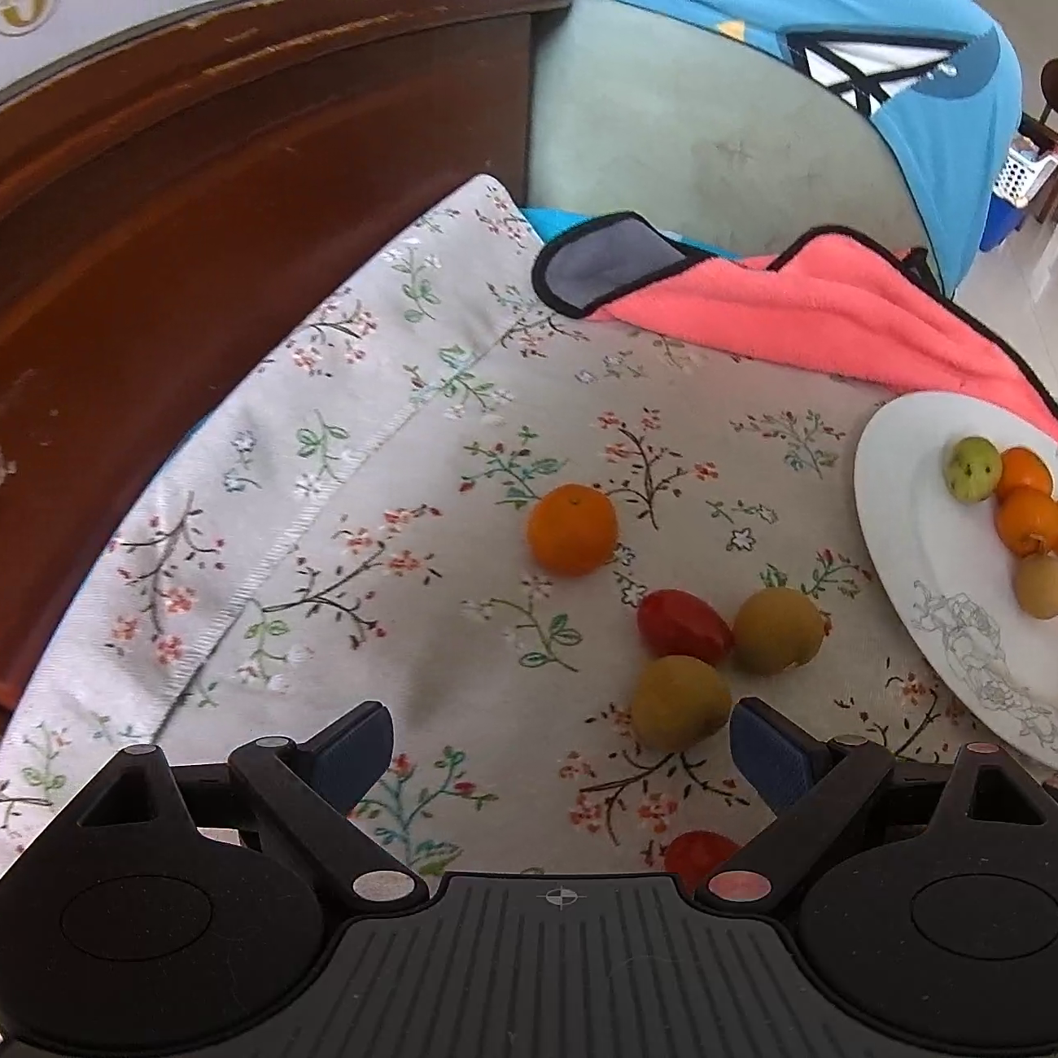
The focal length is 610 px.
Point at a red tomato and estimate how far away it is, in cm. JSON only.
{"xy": [683, 625], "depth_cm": 17.9}
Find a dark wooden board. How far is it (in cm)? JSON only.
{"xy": [115, 286], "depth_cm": 13.8}
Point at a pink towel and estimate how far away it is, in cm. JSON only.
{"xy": [807, 310], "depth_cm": 27.1}
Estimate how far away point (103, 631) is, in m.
0.15
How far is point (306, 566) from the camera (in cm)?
20.2
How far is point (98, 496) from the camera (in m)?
0.17
